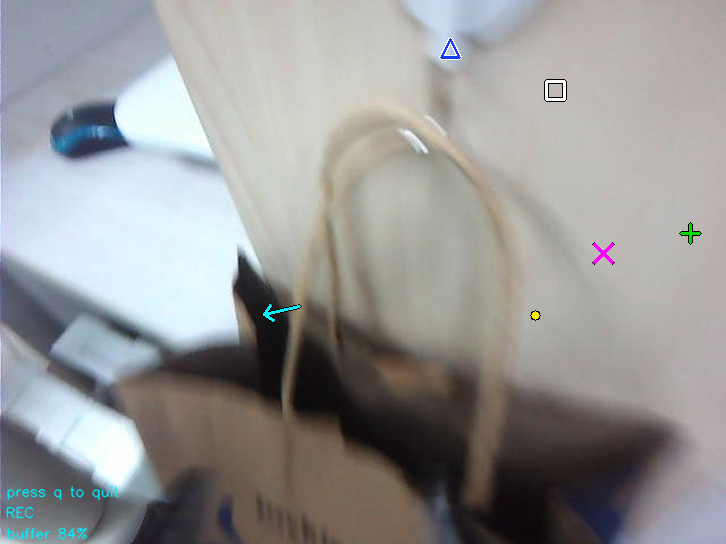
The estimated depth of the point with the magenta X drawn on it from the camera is 139 millimetres.
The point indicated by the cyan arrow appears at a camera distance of 232 millimetres.
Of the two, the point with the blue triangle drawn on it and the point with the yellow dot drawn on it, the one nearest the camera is the point with the blue triangle drawn on it.
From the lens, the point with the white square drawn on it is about 111 millimetres away.
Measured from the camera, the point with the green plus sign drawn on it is 124 millimetres away.
